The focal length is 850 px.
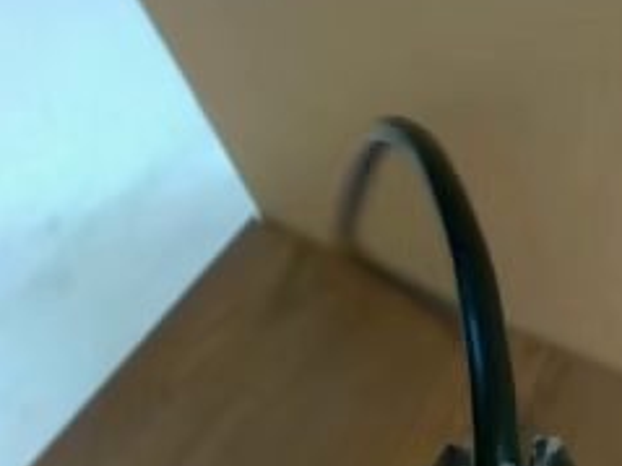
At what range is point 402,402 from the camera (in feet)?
2.251

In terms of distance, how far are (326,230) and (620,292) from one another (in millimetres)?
306

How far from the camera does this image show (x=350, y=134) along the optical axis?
63.1cm

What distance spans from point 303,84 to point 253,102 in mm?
81

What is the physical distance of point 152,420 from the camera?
0.749 m

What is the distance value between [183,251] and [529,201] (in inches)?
14.23

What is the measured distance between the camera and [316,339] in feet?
2.464

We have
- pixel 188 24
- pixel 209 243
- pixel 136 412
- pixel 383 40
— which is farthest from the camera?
pixel 209 243

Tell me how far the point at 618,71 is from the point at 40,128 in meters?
0.420

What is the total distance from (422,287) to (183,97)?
0.260m

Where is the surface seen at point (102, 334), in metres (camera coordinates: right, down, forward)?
(-0.170, 0.085, 0.763)

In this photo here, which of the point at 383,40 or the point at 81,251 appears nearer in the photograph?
the point at 383,40

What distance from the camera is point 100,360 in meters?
0.771

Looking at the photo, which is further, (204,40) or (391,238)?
(391,238)

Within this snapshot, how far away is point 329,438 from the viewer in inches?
27.03

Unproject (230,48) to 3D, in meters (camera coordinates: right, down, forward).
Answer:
(-0.056, -0.137, 0.646)

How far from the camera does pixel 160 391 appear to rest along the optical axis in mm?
764

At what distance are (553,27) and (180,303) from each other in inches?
19.65

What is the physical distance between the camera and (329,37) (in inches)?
21.92

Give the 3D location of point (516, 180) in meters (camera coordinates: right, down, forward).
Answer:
(0.135, -0.034, 0.540)

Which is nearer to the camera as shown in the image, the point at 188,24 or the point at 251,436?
the point at 188,24

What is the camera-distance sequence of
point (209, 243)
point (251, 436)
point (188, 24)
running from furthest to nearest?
point (209, 243), point (251, 436), point (188, 24)

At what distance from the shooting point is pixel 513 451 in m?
0.087
